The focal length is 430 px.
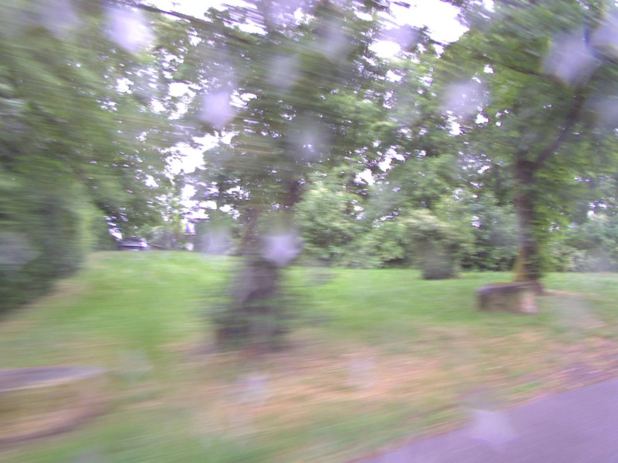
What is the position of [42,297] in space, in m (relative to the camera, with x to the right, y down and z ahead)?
(-5.62, 1.34, 8.80)

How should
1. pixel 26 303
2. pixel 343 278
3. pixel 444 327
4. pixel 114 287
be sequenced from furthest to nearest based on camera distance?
pixel 343 278 > pixel 114 287 > pixel 26 303 > pixel 444 327

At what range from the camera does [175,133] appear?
3.43m

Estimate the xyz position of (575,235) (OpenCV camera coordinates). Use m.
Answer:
(10.21, 0.15, 17.41)

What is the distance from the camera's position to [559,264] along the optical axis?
16.9 metres

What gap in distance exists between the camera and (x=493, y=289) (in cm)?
785

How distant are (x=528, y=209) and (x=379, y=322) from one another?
5.69m

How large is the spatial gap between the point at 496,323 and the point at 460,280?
13.7 ft

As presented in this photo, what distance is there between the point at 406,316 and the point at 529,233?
4321mm

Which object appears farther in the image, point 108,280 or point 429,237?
point 429,237

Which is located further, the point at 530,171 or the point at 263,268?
the point at 530,171

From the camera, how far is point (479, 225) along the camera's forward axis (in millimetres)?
16532

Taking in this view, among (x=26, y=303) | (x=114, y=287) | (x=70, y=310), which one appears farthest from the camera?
(x=114, y=287)

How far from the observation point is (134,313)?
280 inches

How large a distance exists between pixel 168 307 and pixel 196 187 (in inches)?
913

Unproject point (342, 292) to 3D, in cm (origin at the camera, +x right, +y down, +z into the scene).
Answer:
(70, 124, 919)

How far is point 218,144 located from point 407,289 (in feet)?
22.6

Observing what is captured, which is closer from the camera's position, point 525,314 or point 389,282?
point 525,314

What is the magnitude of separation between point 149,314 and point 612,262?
1758 cm

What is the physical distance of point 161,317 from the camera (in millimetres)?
6641

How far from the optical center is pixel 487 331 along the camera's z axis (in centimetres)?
624

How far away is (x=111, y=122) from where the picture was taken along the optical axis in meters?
3.82

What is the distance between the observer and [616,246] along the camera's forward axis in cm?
1766
